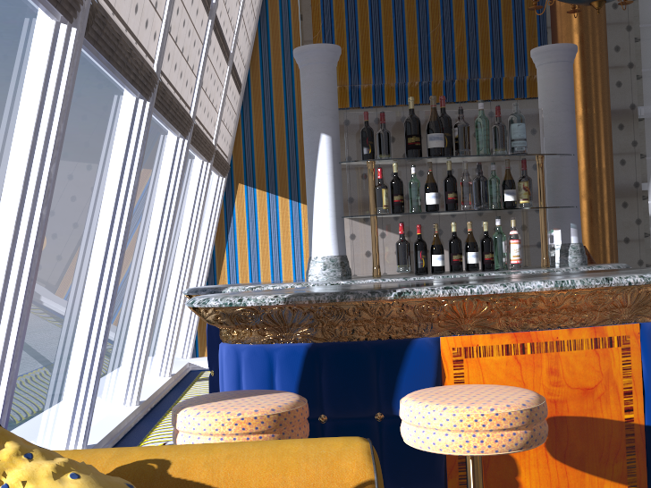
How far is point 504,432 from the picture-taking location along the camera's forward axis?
1989 millimetres

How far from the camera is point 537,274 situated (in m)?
3.10

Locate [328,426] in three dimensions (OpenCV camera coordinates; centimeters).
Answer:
(1, 59, 255)

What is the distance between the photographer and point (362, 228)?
3.90 metres

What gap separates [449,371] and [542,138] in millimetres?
1948

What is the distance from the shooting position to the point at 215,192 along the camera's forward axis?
9.07 meters

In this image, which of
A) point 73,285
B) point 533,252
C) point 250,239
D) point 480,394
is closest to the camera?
point 480,394

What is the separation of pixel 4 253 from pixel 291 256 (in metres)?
6.14

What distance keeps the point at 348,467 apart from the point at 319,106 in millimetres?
2674

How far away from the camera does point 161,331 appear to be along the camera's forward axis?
12628 millimetres

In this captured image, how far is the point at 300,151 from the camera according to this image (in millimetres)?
9214

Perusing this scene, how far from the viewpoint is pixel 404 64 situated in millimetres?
9138

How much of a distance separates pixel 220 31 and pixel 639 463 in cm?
527

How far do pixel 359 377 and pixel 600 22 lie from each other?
6.12 metres

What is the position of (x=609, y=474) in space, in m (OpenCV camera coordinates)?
(0.94, 0.77, 2.67)

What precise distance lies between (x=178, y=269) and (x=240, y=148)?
2119mm

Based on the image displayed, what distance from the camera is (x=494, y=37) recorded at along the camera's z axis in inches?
361

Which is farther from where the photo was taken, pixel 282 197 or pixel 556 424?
pixel 282 197

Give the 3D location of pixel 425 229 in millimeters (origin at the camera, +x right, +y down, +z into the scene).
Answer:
(494, -73, 3973)

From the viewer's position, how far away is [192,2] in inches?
214

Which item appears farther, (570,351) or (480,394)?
(570,351)

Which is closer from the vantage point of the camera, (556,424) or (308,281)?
(556,424)

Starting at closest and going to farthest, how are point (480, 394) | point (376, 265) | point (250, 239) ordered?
point (480, 394), point (376, 265), point (250, 239)
